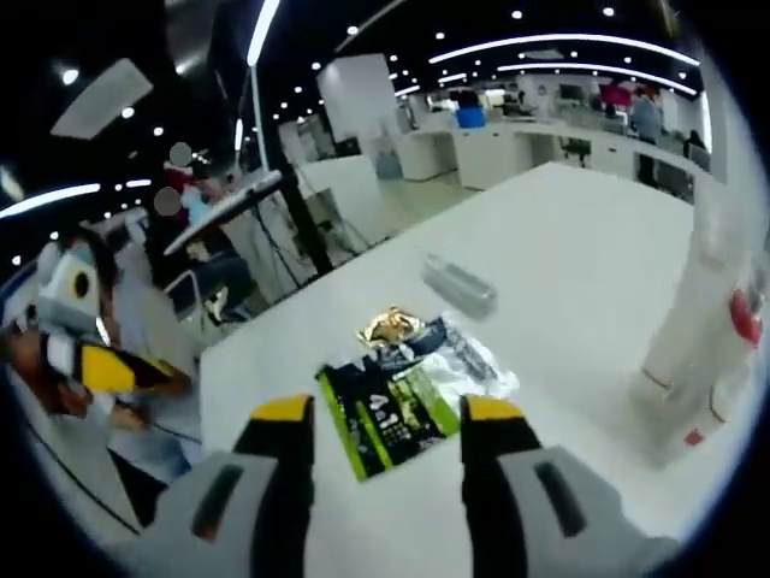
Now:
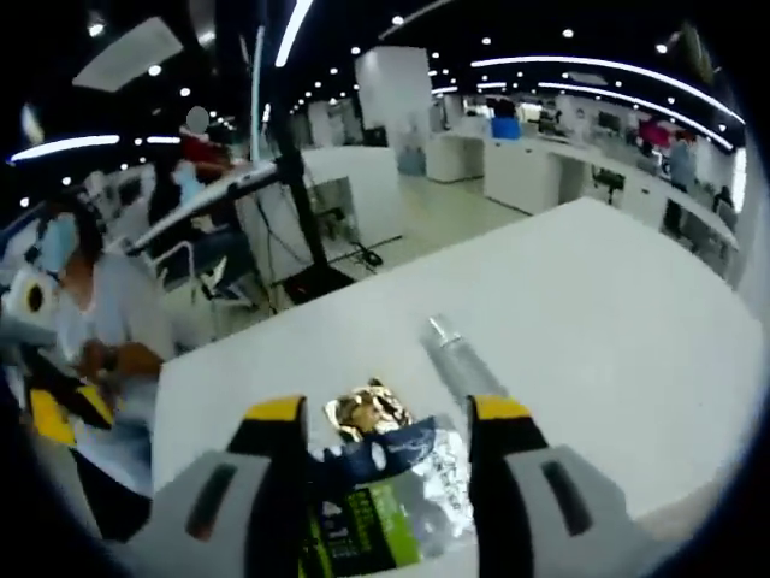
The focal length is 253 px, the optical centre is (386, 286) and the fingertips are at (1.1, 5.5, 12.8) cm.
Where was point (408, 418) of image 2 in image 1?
[422, 324]
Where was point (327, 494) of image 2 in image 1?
[373, 388]
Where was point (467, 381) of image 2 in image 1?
[463, 292]
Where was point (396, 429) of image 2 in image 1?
[415, 333]
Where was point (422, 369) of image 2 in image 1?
[427, 293]
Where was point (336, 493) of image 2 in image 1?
[380, 386]
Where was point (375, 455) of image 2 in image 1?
[404, 352]
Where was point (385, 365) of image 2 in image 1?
[396, 298]
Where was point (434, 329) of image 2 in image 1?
[431, 268]
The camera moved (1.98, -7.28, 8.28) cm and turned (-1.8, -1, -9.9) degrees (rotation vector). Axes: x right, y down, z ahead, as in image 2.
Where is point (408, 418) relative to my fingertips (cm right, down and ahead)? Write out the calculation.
Same point in image 1: (422, 324)
Lens distortion: too large to triangulate
Depth ~ 19.5 cm
Right of the camera ~ 1.9 cm
Down from the camera ~ 11.4 cm
Offset = (right, down, depth) - fingertips = (1.9, 11.4, 19.5) - (1.1, 5.5, 12.8) = (0.8, 5.9, 6.7) cm
Between the fingers? no
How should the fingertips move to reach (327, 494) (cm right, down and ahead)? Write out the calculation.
Same point in image 1: (373, 388)
Lens distortion: too large to triangulate
Depth ~ 13.9 cm
Right of the camera ~ -4.5 cm
Down from the camera ~ 15.8 cm
Offset = (right, down, depth) - fingertips = (-4.5, 15.8, 13.9) - (1.1, 5.5, 12.8) = (-5.6, 10.3, 1.1) cm
Between the fingers? no
